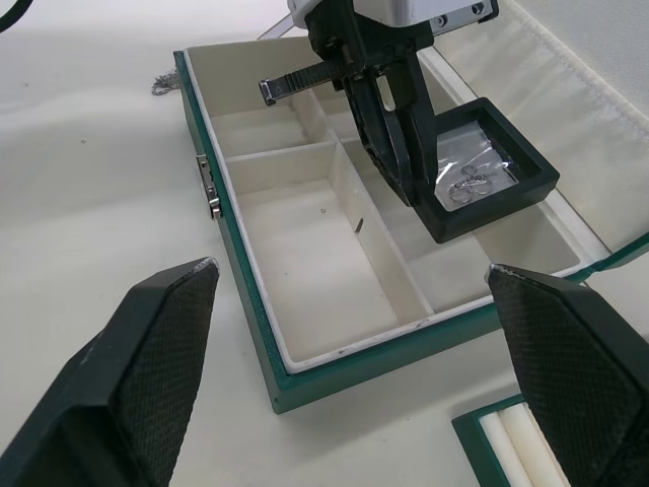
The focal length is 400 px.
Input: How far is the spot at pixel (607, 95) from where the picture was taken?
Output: Approximately 204 millimetres
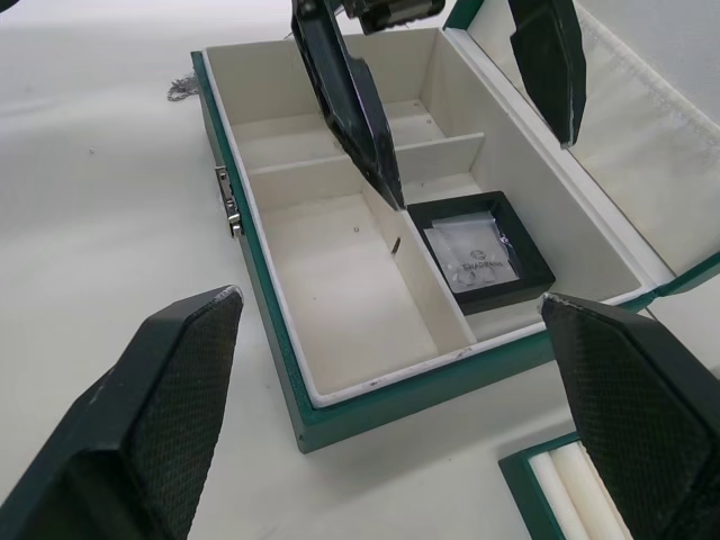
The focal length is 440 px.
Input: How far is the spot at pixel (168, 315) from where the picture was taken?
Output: Approximately 78 millimetres
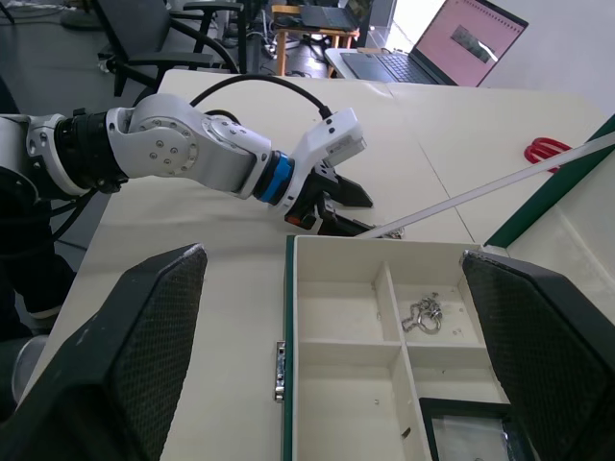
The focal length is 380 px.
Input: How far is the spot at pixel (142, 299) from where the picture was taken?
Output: Approximately 67 millimetres
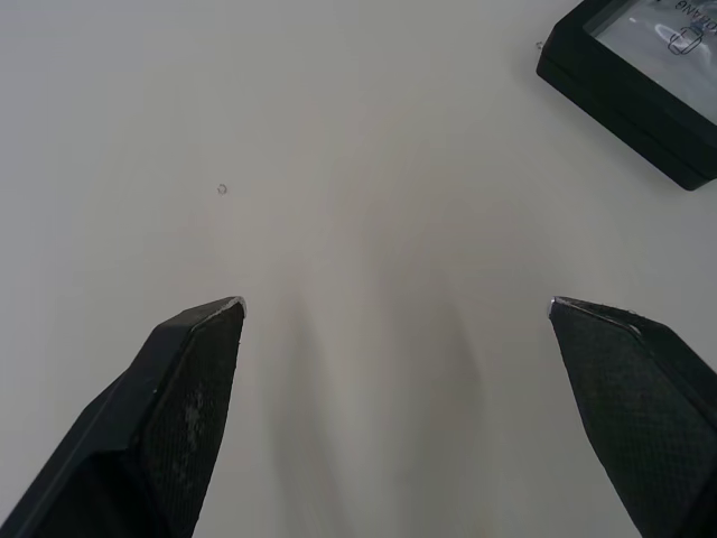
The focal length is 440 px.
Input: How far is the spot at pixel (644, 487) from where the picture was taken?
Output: Approximately 68 millimetres
